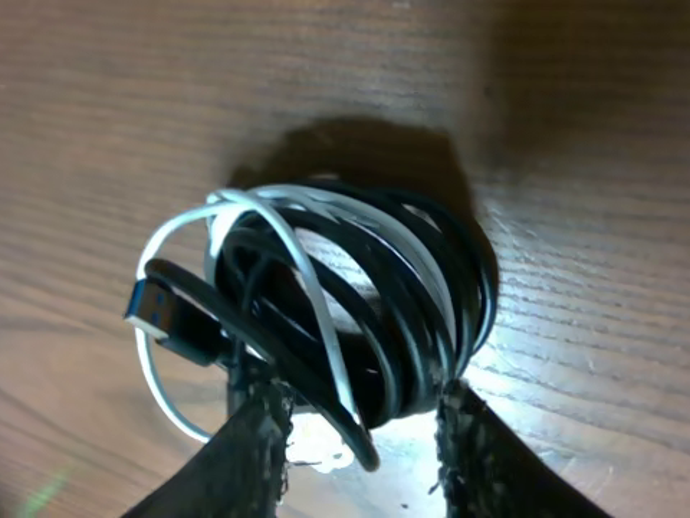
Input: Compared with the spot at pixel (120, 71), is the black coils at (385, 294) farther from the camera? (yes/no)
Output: No
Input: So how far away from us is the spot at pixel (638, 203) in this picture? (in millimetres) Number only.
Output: 119
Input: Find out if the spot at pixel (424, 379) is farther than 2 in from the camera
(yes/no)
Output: Yes
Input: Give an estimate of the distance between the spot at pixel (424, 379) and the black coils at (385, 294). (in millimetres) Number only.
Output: 24
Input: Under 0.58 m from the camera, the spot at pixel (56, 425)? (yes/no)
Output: Yes
